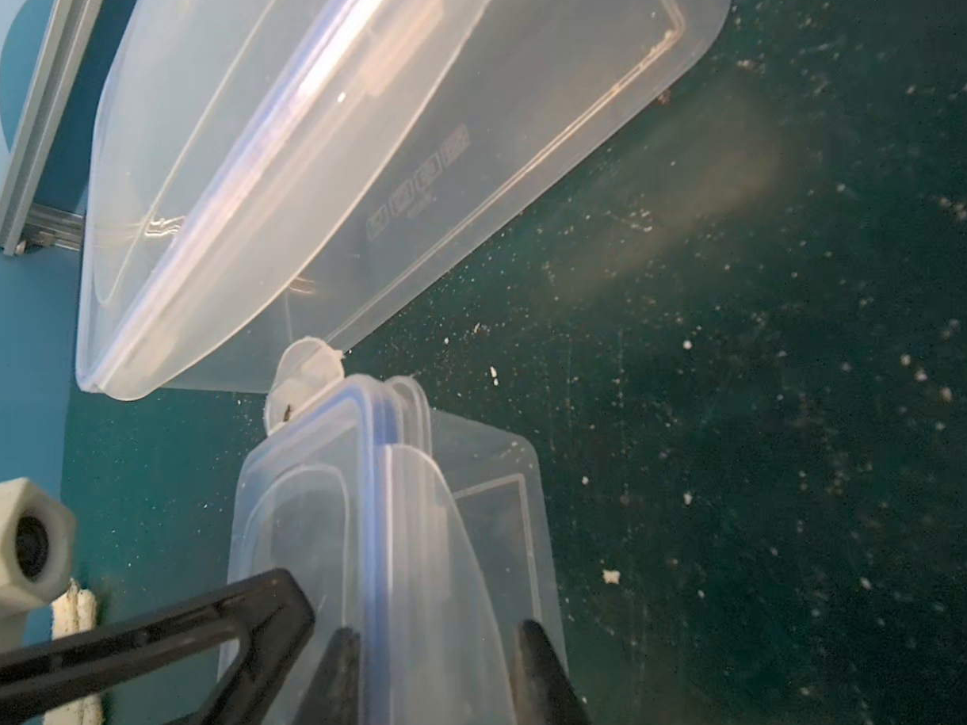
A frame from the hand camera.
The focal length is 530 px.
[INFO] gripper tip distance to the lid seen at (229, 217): 10.1 cm
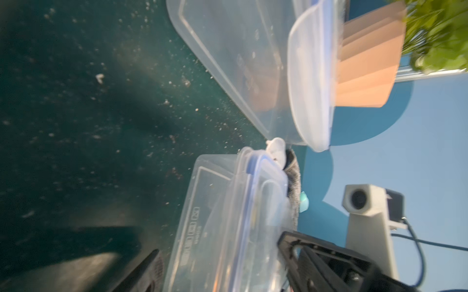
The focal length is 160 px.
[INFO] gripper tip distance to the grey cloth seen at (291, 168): 26.8 cm
